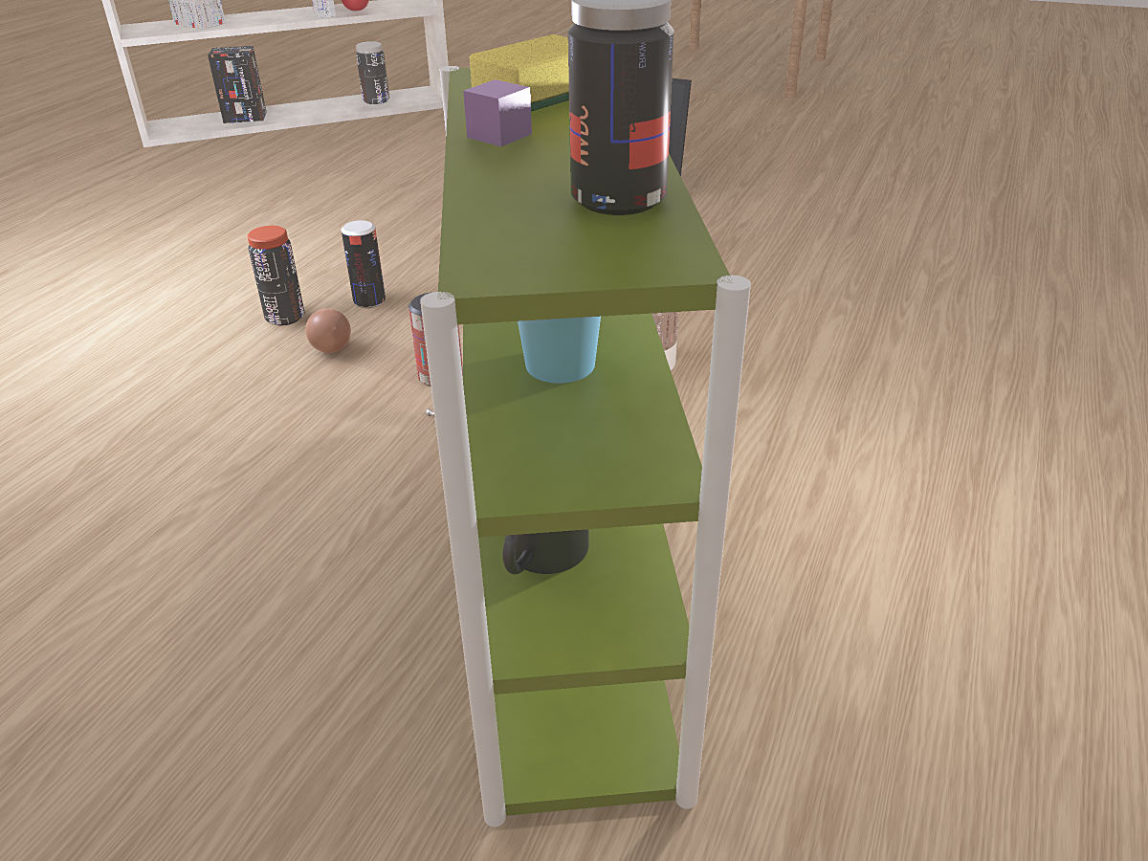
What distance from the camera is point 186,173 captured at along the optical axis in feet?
6.783

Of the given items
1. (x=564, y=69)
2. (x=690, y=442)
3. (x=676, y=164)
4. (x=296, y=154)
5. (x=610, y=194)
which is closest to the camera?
(x=610, y=194)

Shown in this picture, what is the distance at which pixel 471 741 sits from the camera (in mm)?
871

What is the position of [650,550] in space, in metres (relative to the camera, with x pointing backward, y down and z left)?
(-0.819, 0.104, -0.066)

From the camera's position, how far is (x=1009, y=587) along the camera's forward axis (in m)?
1.019

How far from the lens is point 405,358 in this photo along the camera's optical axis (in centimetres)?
142.4

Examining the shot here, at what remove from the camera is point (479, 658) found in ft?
2.228

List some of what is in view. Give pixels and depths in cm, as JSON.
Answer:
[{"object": "ball", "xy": [328, 330], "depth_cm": 139.6}]

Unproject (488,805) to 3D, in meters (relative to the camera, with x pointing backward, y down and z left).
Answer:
(-0.785, 0.311, 0.071)

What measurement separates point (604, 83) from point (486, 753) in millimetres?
501

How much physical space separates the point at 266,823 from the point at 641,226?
23.37 inches

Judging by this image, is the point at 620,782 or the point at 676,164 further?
the point at 676,164

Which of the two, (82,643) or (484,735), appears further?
(82,643)

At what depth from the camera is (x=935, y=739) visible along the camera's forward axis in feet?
2.838

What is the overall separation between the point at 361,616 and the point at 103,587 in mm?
295

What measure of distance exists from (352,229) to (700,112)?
47.06 inches

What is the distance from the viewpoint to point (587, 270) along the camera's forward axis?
0.547m

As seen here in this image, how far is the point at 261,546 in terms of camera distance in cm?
109.0
